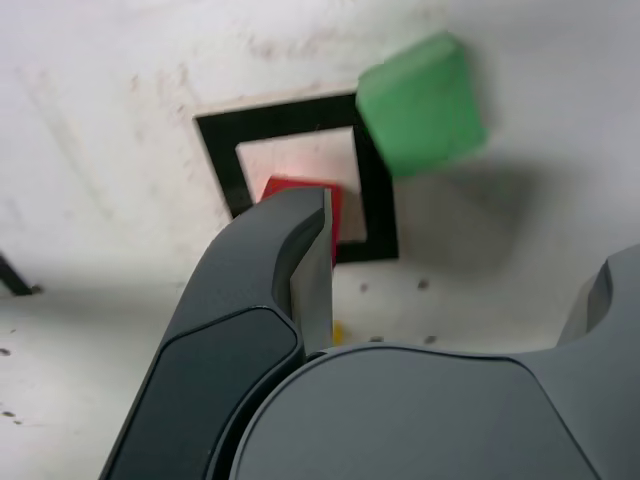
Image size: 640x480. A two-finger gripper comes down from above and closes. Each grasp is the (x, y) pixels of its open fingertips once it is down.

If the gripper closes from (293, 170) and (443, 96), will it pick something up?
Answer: No

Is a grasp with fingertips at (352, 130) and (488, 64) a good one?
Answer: Yes

